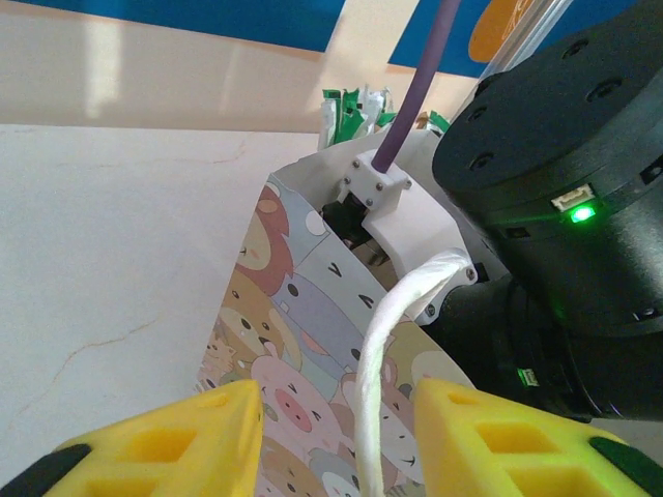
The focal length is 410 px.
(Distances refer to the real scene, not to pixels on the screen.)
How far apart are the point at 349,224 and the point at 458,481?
0.135 meters

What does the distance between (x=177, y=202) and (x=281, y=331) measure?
0.338m

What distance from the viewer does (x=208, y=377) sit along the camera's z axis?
26.3 cm

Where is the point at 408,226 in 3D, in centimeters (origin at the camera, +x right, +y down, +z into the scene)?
(3.6, -1.0, 19.2)

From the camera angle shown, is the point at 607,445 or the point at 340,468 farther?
the point at 340,468

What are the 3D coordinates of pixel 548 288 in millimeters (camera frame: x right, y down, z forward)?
(61, 11, 115)

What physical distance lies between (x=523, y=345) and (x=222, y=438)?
0.119 m

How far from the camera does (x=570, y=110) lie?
0.292ft

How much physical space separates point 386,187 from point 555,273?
8.4cm

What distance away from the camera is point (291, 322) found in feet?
0.589

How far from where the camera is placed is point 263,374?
0.213m

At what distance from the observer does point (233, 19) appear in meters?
0.490

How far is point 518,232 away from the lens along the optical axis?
103mm

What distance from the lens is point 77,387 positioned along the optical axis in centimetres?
31.5

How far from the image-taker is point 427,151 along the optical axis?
31.8cm

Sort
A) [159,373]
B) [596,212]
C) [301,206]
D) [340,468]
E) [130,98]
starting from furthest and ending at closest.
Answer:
[130,98] > [159,373] > [340,468] > [301,206] > [596,212]

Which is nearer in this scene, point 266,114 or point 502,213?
point 502,213
